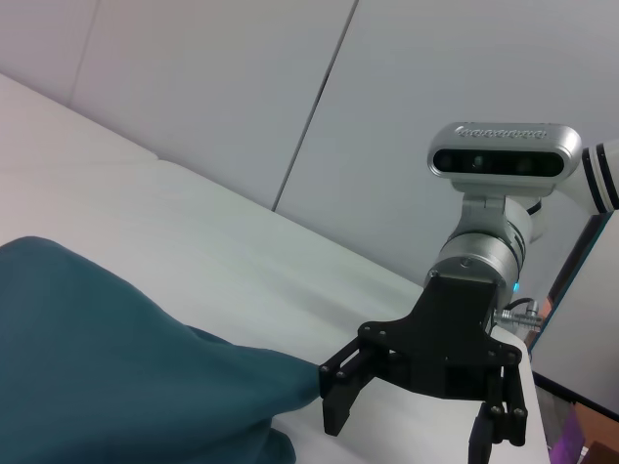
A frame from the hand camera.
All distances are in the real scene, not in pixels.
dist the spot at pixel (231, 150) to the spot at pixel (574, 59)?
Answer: About 19.0in.
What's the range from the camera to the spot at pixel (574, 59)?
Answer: About 30.1in.
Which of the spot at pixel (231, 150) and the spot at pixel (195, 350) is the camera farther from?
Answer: The spot at pixel (231, 150).
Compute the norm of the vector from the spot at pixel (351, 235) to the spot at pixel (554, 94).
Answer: About 12.9in.
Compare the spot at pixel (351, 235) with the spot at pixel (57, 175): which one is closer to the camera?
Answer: The spot at pixel (57, 175).
